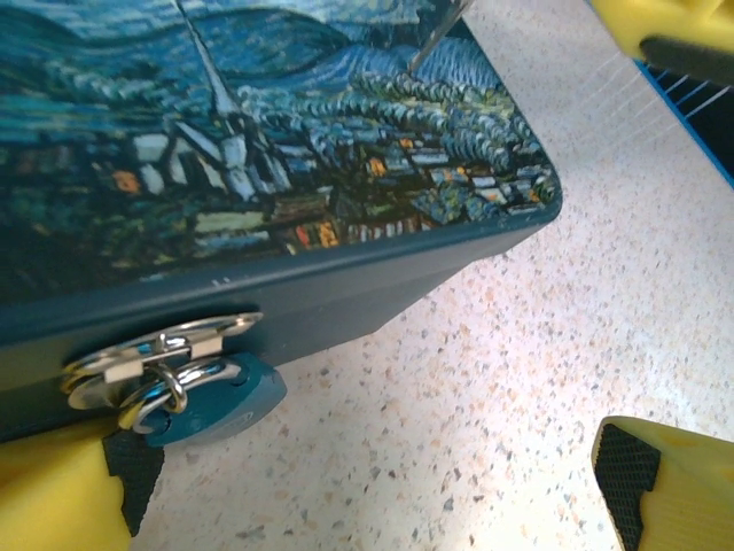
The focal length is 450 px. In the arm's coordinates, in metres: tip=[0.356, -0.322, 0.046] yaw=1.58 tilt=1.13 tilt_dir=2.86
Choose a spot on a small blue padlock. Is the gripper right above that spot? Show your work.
Small blue padlock: pixel (225, 406)
Where the gripper would land: (308, 464)
Error right in the image ≈ -0.031 m
Error up in the image ≈ 0.001 m
Image right, in the arm's axes = (cos(yaw), sin(yaw)) = (cos(1.58), sin(1.58)) = (-0.009, 1.000)
Image up, in the arm's axes = (-sin(yaw), cos(yaw)) = (-1.000, -0.009)
Move = error right * image right + error up * image up = -0.031 * (-0.009, 1.000) + 0.001 * (-1.000, -0.009) = (-0.001, -0.031) m
Target = tip + move = (0.356, -0.322) + (-0.001, -0.031) = (0.355, -0.353) m
Length of the move = sqrt((-0.001)^2 + (-0.031)^2) = 0.031 m
Lined up (within 0.02 m)? 0.031 >= 0.02, so no
